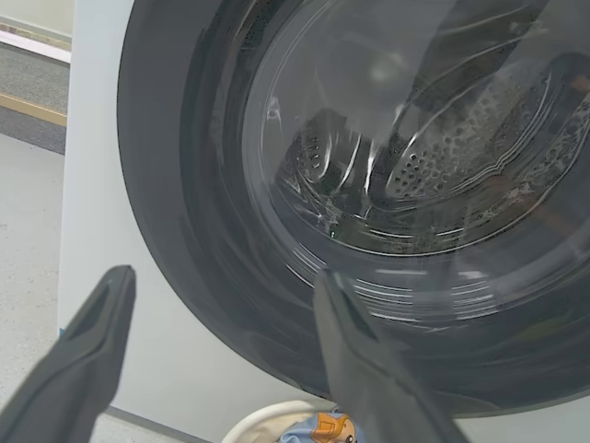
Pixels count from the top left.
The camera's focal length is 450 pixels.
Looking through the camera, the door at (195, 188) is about 36.4 cm away.
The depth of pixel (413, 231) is 42.9 cm.
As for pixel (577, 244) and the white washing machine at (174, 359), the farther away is the white washing machine at (174, 359).
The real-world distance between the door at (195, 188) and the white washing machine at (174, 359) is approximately 25.1 cm.
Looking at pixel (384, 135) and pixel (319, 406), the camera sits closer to pixel (384, 135).
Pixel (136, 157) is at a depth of 34.5 cm.
